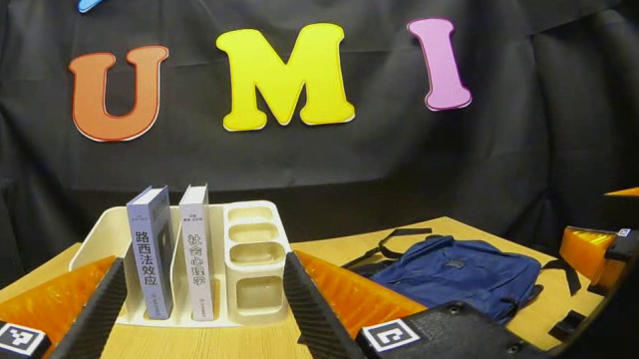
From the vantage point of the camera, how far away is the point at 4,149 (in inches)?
22.03

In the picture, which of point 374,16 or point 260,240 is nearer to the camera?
point 260,240

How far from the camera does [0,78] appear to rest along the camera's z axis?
0.517 meters

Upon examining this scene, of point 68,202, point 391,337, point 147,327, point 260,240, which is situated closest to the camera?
point 391,337

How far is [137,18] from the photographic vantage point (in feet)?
2.071

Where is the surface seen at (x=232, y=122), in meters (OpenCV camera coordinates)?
(-0.205, -0.155, 0.720)

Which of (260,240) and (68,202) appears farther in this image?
(68,202)

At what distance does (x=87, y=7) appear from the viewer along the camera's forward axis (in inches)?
23.18

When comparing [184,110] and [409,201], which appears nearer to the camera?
[184,110]

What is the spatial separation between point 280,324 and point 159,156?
1.748 ft

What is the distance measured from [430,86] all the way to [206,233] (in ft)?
2.214

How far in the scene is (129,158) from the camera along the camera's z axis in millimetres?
680

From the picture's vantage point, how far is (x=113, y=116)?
2.140 ft

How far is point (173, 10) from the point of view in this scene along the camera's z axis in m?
0.647

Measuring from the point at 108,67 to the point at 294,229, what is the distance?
0.692 m

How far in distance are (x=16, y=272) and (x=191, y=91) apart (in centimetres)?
84.8

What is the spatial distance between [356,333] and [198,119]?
717 mm

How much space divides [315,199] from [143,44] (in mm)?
641

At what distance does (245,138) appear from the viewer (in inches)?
28.93

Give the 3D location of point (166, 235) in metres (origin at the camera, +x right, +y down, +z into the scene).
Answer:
(-0.243, 0.115, 0.475)

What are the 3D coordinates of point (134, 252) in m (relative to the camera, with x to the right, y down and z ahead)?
(-0.240, 0.125, 0.369)

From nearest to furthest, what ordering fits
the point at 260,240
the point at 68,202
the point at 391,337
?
the point at 391,337 → the point at 260,240 → the point at 68,202

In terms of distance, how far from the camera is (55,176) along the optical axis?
2.083 feet
